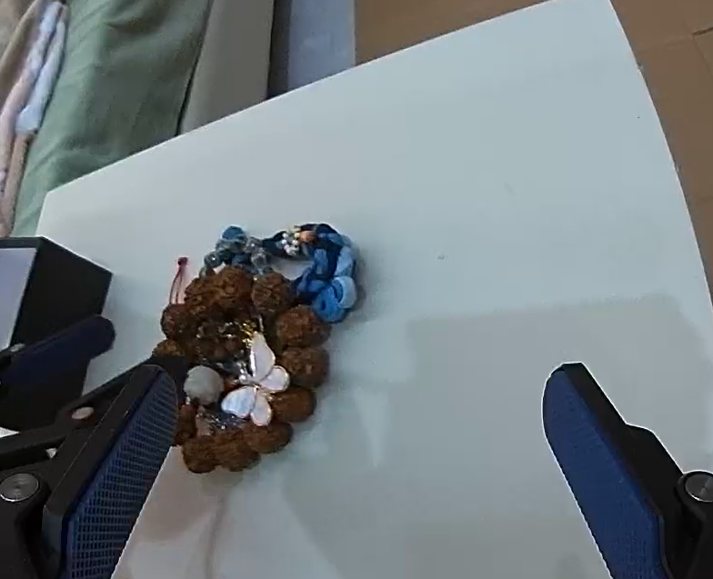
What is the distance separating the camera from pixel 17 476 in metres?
0.076

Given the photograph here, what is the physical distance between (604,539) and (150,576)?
0.247 m

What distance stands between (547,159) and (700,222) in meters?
0.486

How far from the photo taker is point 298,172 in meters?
0.290

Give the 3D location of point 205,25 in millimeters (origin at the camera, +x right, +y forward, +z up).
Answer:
(-217, 711, 369)

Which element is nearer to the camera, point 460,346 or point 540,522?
point 540,522

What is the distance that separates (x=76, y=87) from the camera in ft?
1.653

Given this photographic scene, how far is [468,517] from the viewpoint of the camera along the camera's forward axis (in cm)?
19.4

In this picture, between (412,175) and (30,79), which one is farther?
(30,79)

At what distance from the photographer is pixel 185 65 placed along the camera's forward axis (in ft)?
2.166

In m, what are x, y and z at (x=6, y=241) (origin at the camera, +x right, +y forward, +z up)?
(-0.233, 0.321, 0.026)

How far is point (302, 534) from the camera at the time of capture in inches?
8.80

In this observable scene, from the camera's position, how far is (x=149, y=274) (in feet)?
1.056

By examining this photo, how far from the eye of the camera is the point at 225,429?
24.3cm

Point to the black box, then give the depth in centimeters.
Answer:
(49, 282), 29.5 centimeters

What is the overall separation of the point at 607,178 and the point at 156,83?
557mm

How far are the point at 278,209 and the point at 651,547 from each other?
25.0 cm
